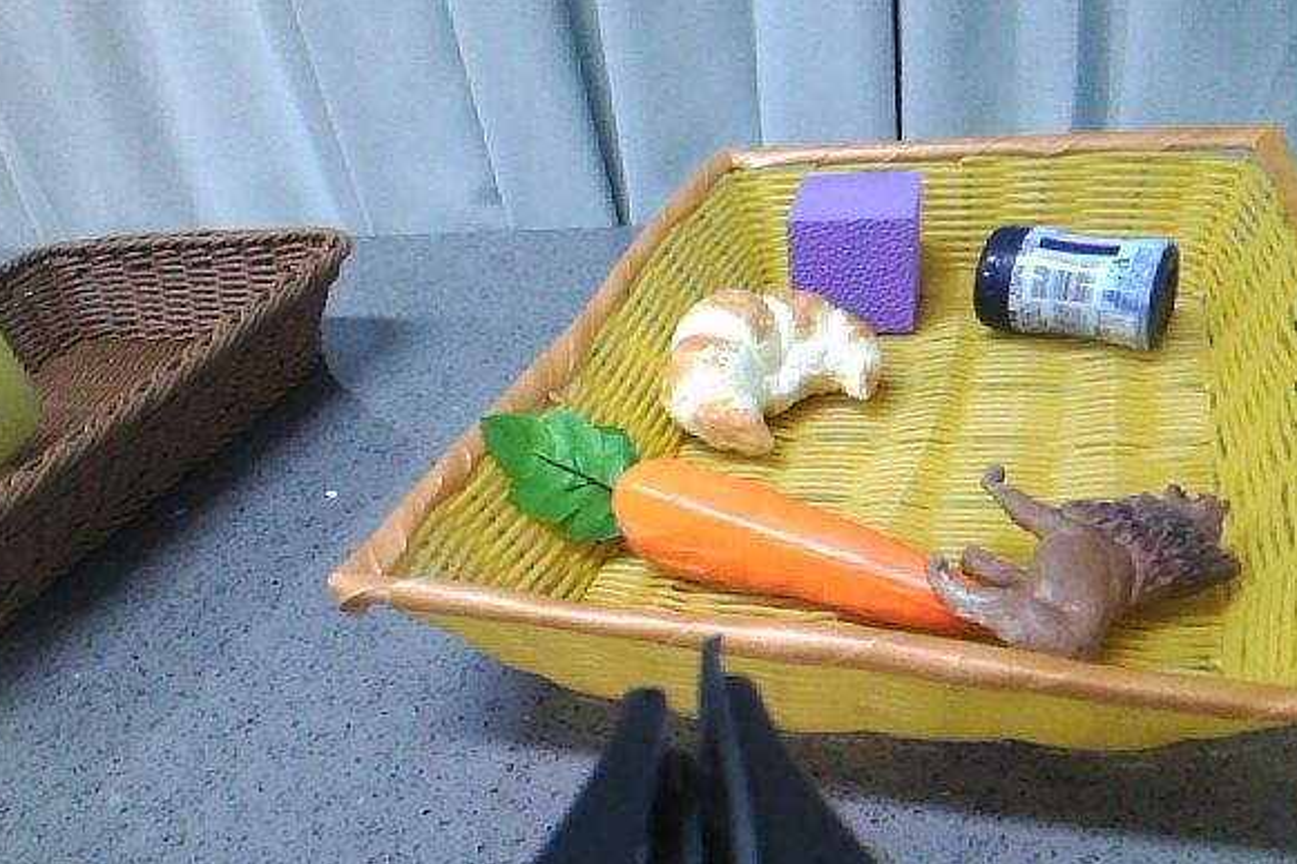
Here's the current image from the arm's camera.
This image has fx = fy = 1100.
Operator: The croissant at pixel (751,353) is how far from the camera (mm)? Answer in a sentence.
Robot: The distance between the lens and the croissant at pixel (751,353) is 467 millimeters.
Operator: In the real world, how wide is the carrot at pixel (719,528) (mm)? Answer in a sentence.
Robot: The estimated width of the carrot at pixel (719,528) is 32 millimeters.
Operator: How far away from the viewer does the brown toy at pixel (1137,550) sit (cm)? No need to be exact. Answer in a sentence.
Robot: Measured from the camera, the brown toy at pixel (1137,550) is 33 centimeters away.
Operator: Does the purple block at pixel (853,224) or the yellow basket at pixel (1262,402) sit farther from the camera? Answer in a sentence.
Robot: Seen from the camera, of the purple block at pixel (853,224) and the yellow basket at pixel (1262,402) the further one is the purple block.
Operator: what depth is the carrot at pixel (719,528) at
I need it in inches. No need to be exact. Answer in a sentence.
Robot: The carrot at pixel (719,528) lies at roughly 15 inches from the camera.
